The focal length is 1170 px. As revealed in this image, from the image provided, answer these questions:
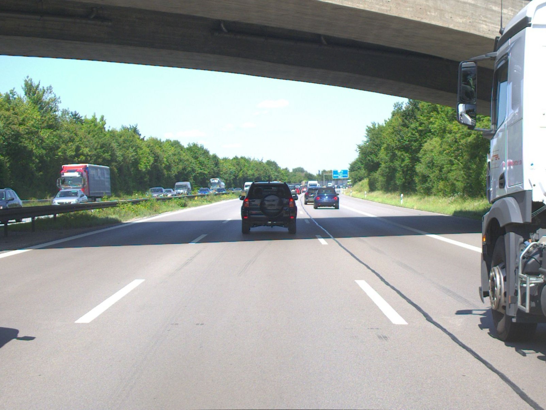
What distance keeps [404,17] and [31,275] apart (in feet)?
53.7

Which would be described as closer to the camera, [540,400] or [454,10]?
[540,400]

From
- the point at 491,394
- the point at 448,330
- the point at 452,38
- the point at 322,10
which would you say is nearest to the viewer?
the point at 491,394

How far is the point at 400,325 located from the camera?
12.9 metres

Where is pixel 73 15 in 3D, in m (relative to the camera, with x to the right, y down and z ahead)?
(-6.13, -5.79, 35.99)

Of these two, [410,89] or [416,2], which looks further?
[410,89]

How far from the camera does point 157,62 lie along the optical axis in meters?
43.5

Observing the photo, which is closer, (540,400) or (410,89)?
(540,400)

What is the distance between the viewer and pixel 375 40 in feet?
124

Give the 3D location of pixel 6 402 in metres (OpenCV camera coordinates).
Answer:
(-1.85, 1.37, 8.16)

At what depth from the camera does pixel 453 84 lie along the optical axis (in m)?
49.5

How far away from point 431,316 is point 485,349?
279 centimetres

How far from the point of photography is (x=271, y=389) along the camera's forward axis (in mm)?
8804

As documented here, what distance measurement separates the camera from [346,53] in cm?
4473

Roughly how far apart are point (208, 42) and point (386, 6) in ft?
32.2

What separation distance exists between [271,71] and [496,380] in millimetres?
38090

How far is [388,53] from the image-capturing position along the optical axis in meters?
46.0

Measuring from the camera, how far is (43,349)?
35.6 feet

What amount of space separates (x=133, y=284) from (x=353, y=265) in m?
5.46

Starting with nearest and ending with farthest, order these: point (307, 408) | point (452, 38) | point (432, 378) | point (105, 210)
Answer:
point (307, 408) → point (432, 378) → point (452, 38) → point (105, 210)

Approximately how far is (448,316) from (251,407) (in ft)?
20.3

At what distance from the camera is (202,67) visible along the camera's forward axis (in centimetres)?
4537

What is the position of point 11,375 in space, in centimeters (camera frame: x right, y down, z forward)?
(-208, 135, 934)
